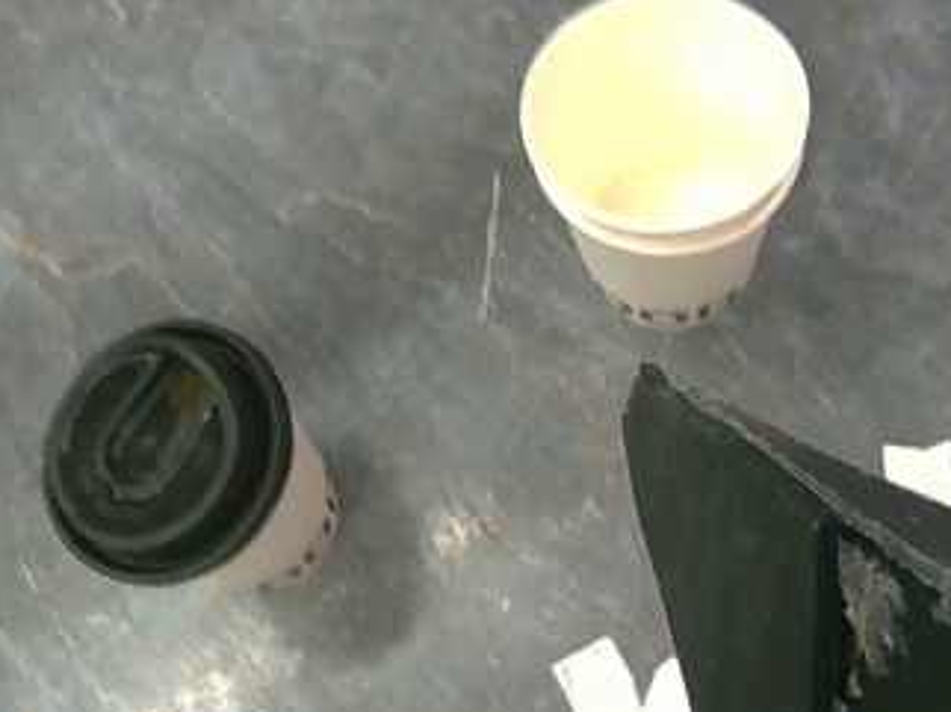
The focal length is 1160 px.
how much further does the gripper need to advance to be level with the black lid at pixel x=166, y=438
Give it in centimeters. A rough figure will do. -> 11cm
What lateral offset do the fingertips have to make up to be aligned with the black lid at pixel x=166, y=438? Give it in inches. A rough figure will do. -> 2in to the left
